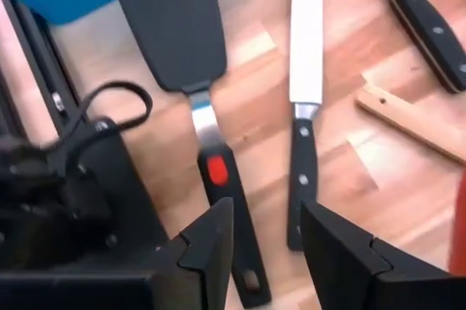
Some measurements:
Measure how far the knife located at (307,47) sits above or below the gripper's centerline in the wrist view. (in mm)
64 millimeters up
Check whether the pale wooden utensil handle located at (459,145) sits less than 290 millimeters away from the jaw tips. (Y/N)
Y
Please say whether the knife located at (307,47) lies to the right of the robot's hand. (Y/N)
Y
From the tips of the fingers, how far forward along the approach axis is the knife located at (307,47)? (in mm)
159 millimeters
